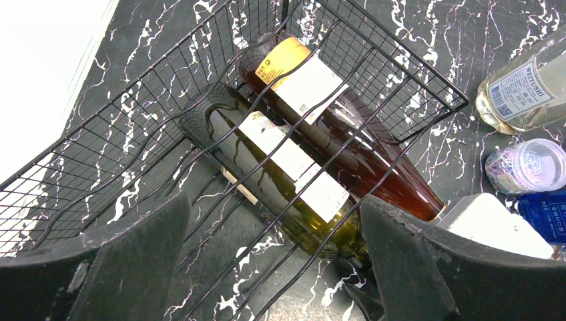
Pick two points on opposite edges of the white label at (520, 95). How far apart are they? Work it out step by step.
True span ≈ 4.7 cm
Edges: (509, 74), (528, 110)
Span in the image = √((528 - 509)² + (110 - 74)²) = 41 px
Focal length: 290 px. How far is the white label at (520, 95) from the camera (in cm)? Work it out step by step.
Depth = focal length · true span / span in the image = 290 · 4.7 / 41 = 33.2 cm
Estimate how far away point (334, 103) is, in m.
0.286
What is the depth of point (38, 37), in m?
0.331
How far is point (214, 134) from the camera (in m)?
0.280
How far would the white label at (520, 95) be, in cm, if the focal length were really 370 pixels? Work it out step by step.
Depth = focal length · true span / span in the image = 370 · 4.7 / 41 = 42.4 cm
